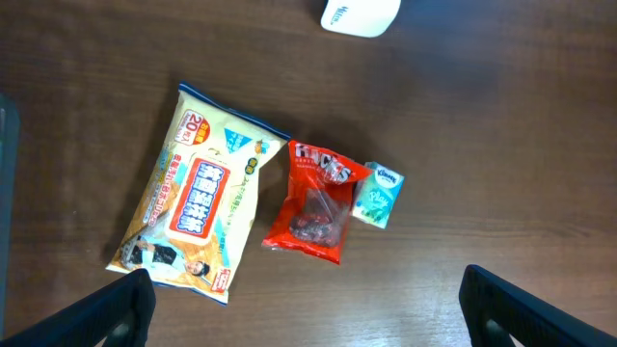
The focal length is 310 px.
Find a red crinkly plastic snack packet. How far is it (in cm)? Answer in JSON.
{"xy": [309, 227], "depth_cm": 36.2}
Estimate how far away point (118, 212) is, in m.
0.356
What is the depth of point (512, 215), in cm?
49.2
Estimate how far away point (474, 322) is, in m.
0.088
